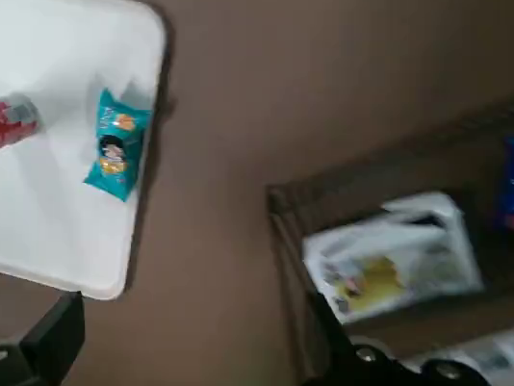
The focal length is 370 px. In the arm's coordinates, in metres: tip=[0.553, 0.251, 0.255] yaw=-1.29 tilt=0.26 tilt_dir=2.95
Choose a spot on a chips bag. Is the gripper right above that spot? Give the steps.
Chips bag: pixel (122, 124)
Going straight down, the gripper lands at: (238, 136)
Error right in the image ≈ -0.108 m
Error up in the image ≈ 0.021 m
Image right, in the arm's axes = (cos(yaw), sin(yaw)) = (cos(-1.29), sin(-1.29)) = (0.277, -0.961)
Image up, in the arm's axes = (-sin(yaw), cos(yaw)) = (0.961, 0.277)
Move = error right × image right + error up × image up = -0.108 × (0.277, -0.961) + 0.021 × (0.961, 0.277) = (-0.010, 0.110) m
Target = tip + move = (0.553, 0.251) + (-0.010, 0.110) = (0.543, 0.361) m
Distance to move = √((-0.010)² + 0.110²) = 0.110 m
Lined up (within 0.02 m)? 0.110 ≥ 0.02, so no
